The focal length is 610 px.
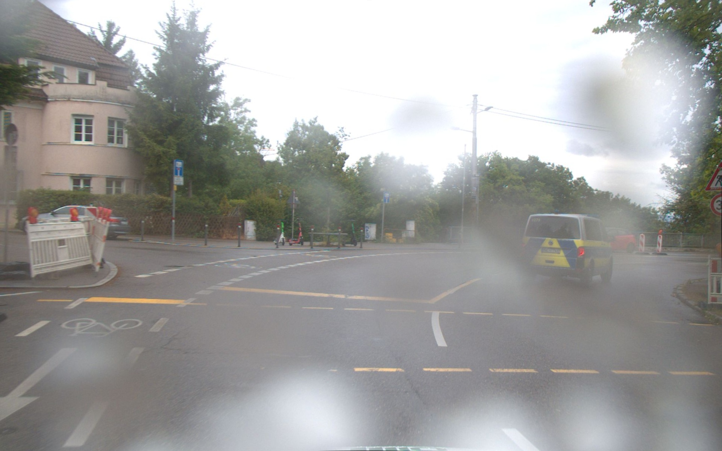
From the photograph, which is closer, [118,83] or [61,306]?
[61,306]

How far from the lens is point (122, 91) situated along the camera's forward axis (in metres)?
33.4

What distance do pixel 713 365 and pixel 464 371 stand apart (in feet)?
10.8

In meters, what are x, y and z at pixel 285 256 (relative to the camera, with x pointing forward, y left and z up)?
(20.92, 2.81, -1.14)

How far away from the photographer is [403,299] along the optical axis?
39.6ft

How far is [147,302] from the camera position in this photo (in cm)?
1017

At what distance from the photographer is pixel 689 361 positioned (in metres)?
7.55

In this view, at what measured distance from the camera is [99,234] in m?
14.8

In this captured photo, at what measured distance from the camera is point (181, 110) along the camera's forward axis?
110ft

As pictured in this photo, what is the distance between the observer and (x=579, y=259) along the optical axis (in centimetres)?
1604

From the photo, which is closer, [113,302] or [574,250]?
[113,302]

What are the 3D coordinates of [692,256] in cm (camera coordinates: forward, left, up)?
(3705, -1983, -203)

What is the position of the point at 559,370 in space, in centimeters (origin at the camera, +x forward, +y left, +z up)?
(666, -211, -156)

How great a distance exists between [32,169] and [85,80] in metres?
8.05

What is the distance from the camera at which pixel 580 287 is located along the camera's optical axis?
1588cm

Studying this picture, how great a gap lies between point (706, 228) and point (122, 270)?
149 ft

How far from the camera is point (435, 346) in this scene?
25.0 feet

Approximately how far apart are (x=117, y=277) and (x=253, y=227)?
69.0 feet

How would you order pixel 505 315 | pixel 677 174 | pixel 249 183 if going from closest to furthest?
pixel 505 315
pixel 677 174
pixel 249 183

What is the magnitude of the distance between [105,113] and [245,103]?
969 inches

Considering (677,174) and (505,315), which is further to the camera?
(677,174)

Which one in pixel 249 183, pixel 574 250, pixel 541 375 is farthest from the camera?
pixel 249 183

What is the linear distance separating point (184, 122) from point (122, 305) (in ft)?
81.2
